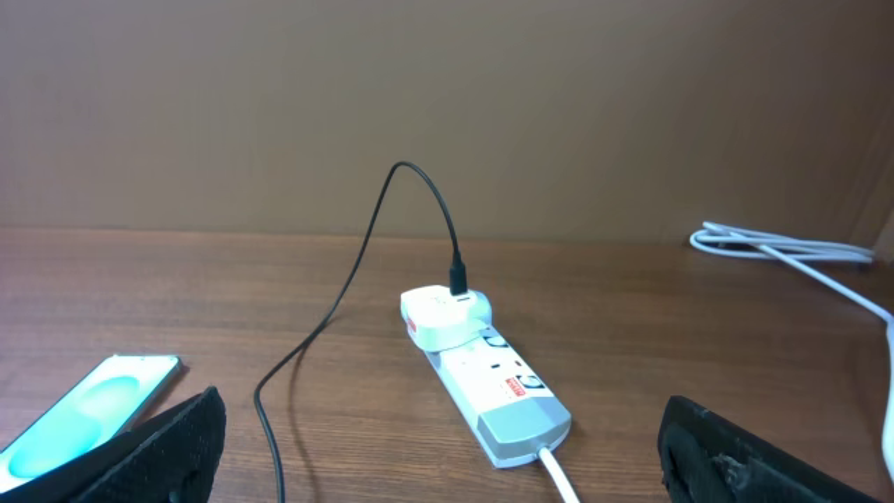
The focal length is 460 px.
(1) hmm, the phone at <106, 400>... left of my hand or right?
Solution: left
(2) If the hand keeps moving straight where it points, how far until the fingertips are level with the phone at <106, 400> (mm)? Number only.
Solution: 191
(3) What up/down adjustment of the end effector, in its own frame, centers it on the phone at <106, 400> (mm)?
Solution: 176 down
